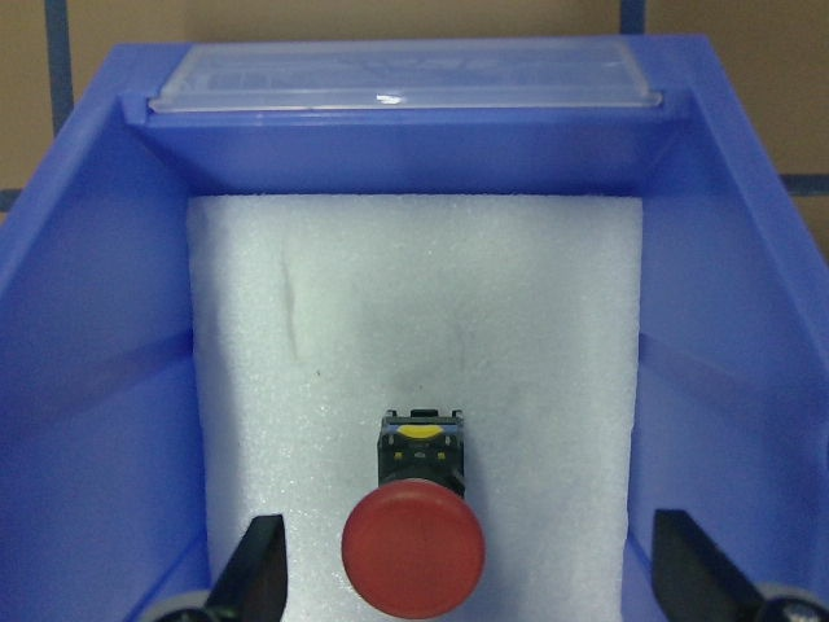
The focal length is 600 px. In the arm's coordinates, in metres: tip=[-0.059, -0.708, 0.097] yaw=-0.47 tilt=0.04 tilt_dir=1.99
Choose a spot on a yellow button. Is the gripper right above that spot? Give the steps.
Yellow button: at (421, 433)
Where the gripper would land: (464, 528)
Offset right in the picture ≈ -0.012 m
Offset up in the picture ≈ 0.016 m
Picture right, in the arm's axes = (cos(yaw), sin(yaw)) = (cos(-0.47), sin(-0.47)) = (0.892, -0.453)
Picture up, in the arm's axes = (-sin(yaw), cos(yaw)) = (0.453, 0.892)
Move = offset right × picture right + offset up × picture up = -0.012 × (0.892, -0.453) + 0.016 × (0.453, 0.892) = (-0.003, 0.020) m
New position = tip + move = (-0.059, -0.708) + (-0.003, 0.020) = (-0.062, -0.688) m
Length of the move = √((-0.003)² + 0.020²) = 0.02022 m
Lined up (within 0.02 m)? 0.02022 ≥ 0.02, so no
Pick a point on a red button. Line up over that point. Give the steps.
Red button: at (412, 538)
Where the gripper would land: (464, 528)
Offset right in the picture ≈ -0.013 m
Offset up in the picture ≈ 0.000 m
Picture right, in the arm's axes = (cos(yaw), sin(yaw)) = (cos(-0.47), sin(-0.47)) = (0.892, -0.453)
Picture up, in the arm's axes = (-sin(yaw), cos(yaw)) = (0.453, 0.892)
Move = offset right × picture right + offset up × picture up = -0.013 × (0.892, -0.453) + 0.000 × (0.453, 0.892) = (-0.012, 0.006) m
New position = tip + move = (-0.059, -0.708) + (-0.012, 0.006) = (-0.071, -0.702) m
Length of the move = √((-0.012)² + 0.006²) = 0.013 m
Already lined up (within 0.02 m)? 0.013 < 0.02, so yes
